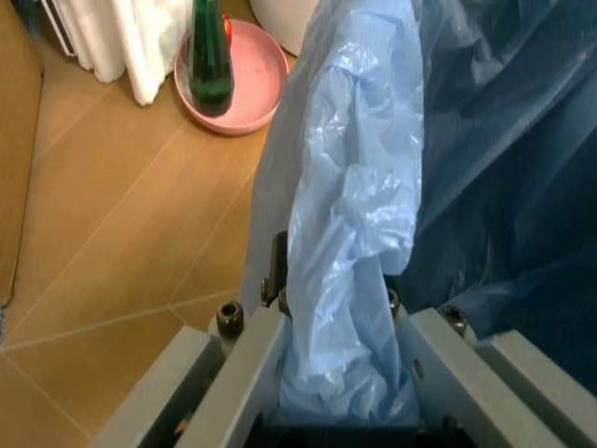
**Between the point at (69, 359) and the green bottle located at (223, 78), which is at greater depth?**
The more distant is the green bottle located at (223, 78).

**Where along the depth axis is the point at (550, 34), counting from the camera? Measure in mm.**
About 146 mm from the camera.

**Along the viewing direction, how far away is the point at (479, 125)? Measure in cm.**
Approximately 18.3 cm.

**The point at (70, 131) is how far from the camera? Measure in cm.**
The point at (70, 131) sits about 49.7 cm away.

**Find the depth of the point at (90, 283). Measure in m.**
It's roughly 0.427 m from the lens.

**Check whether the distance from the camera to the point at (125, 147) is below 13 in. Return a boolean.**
False

